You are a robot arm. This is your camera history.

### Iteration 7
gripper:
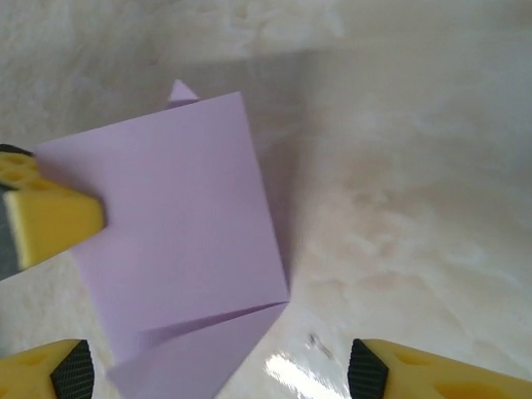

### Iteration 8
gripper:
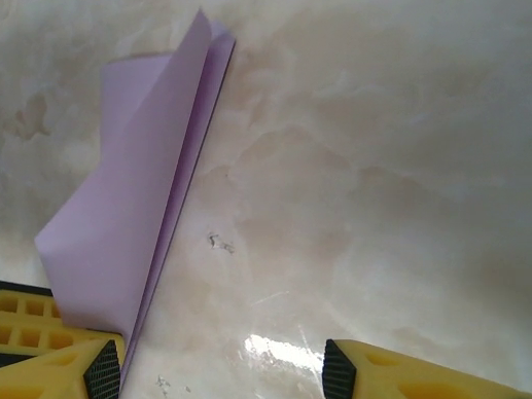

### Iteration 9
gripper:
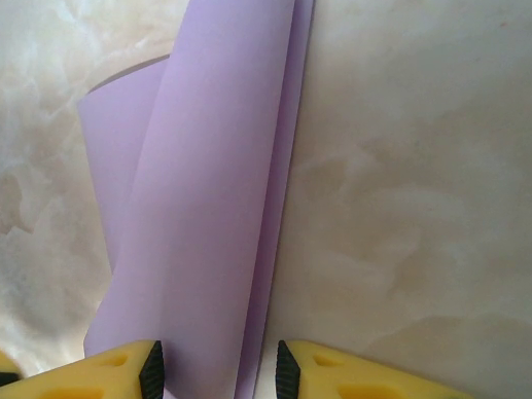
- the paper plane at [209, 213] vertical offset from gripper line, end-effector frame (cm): up 3.6
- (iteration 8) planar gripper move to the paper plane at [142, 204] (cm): left 3.0, then up 0.6
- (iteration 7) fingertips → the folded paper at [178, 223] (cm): 9.4
